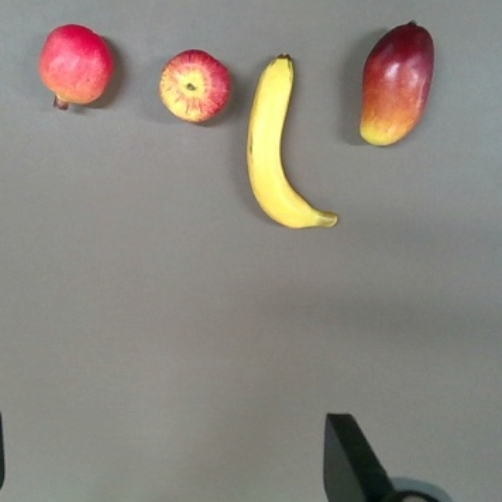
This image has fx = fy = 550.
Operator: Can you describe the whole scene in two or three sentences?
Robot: Four pieces of fruit are spread out along the top of a plain grey surface: a round reddish-pink one with a small crown, a red and yellow apple, a yellow banana and a dark red and yellow mango-like fruit. The rest of the surface is empty. Dark parts of a gripper show at the bottom and left edges.
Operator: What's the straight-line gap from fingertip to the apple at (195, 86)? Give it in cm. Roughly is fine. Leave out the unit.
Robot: 44
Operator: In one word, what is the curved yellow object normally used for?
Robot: Eating
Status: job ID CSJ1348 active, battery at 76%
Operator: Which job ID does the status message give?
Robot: The job ID is CSJ1348.
